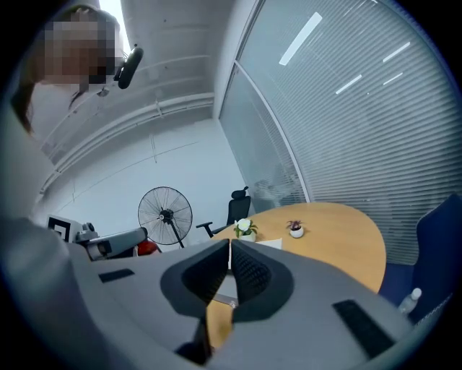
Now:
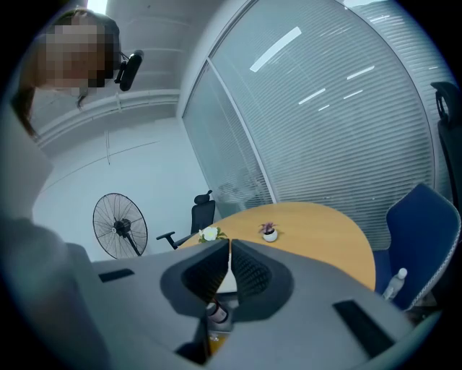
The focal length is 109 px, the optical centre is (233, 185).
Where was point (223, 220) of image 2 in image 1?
[256, 215]
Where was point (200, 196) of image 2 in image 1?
[236, 192]
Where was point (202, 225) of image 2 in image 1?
[237, 217]
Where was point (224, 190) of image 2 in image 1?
[259, 187]
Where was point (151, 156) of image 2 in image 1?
[192, 155]
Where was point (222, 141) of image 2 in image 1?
[257, 139]
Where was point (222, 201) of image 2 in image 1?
[258, 197]
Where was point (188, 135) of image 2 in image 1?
[225, 134]
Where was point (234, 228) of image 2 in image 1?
[264, 223]
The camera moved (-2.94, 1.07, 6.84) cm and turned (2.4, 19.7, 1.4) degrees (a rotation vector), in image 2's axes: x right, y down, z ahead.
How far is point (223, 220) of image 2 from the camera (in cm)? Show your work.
Same point in image 1: (256, 215)
Lens distortion: small
Without the rotation = (256, 215) rotated by (-2.4, -19.7, -1.4) degrees = (219, 219)
Parallax in x = 219 - 223 = -4 px, too small to triangulate
Estimated depth ~ 92.9 cm
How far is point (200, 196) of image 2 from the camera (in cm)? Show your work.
Same point in image 1: (236, 192)
Lens distortion: small
Without the rotation = (236, 192) rotated by (-2.4, -19.7, -1.4) degrees = (198, 198)
Parallax in x = 198 - 200 = -2 px, too small to triangulate
Estimated depth ~ 144.8 cm
